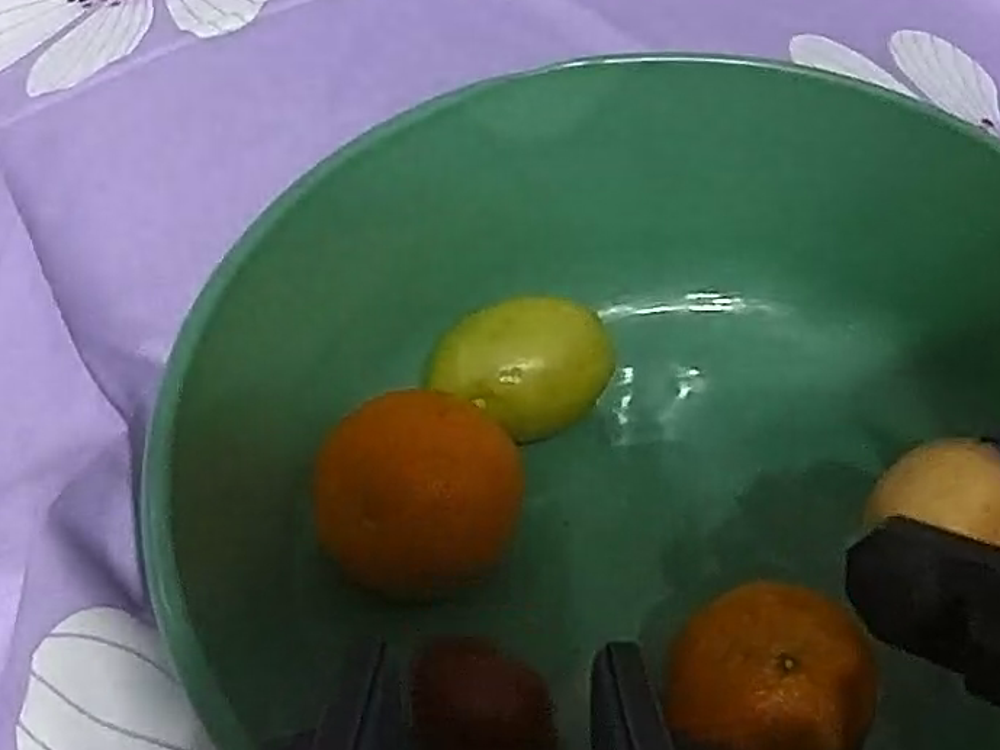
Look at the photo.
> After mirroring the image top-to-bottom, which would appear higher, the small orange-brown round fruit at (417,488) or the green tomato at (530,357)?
the small orange-brown round fruit
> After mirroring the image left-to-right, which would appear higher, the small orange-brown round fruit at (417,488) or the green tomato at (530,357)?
the green tomato
